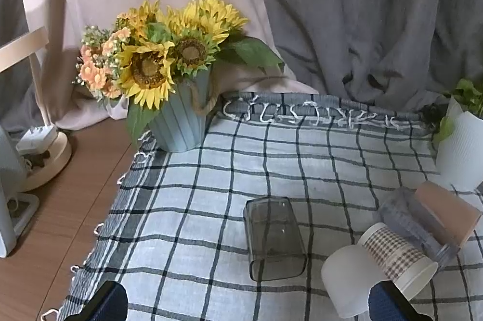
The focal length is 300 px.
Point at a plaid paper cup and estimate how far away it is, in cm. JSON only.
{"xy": [398, 260], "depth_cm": 29.4}
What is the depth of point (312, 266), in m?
0.362
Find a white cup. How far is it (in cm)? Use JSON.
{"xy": [348, 279], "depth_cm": 27.9}
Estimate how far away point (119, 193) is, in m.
0.461
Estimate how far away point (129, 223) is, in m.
0.414
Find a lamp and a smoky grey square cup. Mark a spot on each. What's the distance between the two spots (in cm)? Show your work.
Lamp: pixel (57, 161), depth ≈ 49.9 cm
Smoky grey square cup: pixel (274, 239), depth ≈ 39.1 cm
Difference in the image plane ≈ 43.5 cm
Depth difference = 49.9 - 39.1 = 10.8 cm
Distance = √(difference in the image plane² + depth difference²) = √(43.5² + 10.8²) = 44.8 cm
